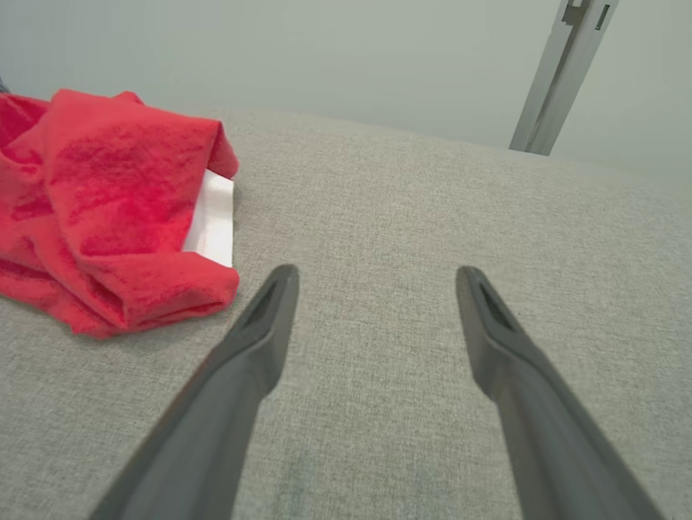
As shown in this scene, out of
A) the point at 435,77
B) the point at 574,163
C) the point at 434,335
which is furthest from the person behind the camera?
the point at 435,77

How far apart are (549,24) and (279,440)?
68.0 centimetres

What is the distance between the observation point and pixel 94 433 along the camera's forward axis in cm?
15.7

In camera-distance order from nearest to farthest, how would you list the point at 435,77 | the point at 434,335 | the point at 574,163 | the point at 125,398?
the point at 125,398 < the point at 434,335 < the point at 574,163 < the point at 435,77

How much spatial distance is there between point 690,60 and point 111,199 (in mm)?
798

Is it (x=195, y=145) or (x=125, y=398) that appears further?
(x=195, y=145)

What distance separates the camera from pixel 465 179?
0.33 metres

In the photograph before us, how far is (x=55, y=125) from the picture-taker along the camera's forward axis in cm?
19.3

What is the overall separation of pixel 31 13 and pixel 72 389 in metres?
0.80

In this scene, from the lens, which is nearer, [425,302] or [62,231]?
[62,231]

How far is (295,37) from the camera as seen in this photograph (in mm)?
629

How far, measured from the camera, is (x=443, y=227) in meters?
0.27

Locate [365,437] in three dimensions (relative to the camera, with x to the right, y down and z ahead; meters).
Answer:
(0.008, 0.074, 0.163)

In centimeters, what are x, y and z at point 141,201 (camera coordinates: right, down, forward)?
(-10.6, -3.0, 20.8)

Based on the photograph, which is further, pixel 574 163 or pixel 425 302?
pixel 574 163

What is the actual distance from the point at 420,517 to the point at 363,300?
0.340 ft

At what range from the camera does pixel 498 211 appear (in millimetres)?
292

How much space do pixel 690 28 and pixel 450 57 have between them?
0.36 m

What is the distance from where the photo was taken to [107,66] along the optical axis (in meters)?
0.70

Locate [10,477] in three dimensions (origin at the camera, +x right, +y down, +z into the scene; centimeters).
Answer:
(-12.4, 8.1, 14.4)

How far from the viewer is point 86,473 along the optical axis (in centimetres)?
14.7

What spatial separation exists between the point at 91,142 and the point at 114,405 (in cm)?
12.3

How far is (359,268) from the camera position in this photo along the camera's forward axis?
23.2 centimetres
